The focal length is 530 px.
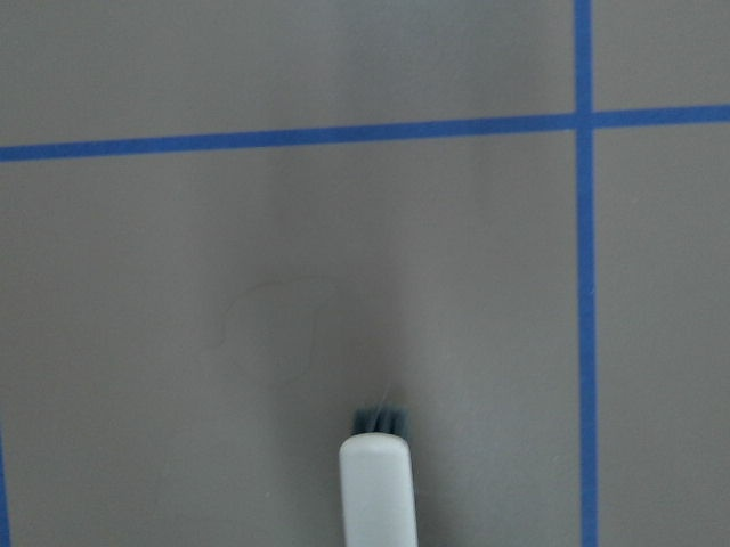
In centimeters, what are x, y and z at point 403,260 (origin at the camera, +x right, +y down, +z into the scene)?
(2.3, -0.7, 32.8)

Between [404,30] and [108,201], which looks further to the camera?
[108,201]

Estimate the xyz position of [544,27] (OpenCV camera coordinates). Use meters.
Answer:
(0.104, -0.142, 0.307)

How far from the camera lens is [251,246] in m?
0.339

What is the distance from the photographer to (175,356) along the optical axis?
1.152ft

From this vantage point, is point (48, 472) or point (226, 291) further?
point (48, 472)

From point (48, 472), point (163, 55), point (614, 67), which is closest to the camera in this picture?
point (614, 67)

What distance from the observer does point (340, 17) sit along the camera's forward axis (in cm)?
32.0

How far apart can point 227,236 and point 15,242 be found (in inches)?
5.92

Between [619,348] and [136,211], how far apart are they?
31.6 centimetres

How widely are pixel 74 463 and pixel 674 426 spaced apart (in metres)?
0.393

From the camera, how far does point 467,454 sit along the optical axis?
0.333 meters

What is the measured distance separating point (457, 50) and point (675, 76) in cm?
12.5

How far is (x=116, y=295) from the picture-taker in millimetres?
352

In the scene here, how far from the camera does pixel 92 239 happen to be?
35.1cm

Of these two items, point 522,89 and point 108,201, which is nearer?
point 522,89

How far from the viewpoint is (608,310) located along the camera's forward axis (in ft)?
1.034

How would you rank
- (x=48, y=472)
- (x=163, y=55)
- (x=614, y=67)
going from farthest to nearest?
(x=48, y=472) > (x=163, y=55) > (x=614, y=67)

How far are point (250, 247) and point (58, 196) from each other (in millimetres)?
136

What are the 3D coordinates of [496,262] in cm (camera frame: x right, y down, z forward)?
(7.9, -0.6, 32.1)

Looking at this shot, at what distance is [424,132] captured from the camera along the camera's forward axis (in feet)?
1.050

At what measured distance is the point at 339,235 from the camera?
33.1 centimetres

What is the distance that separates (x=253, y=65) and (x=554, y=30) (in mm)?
182
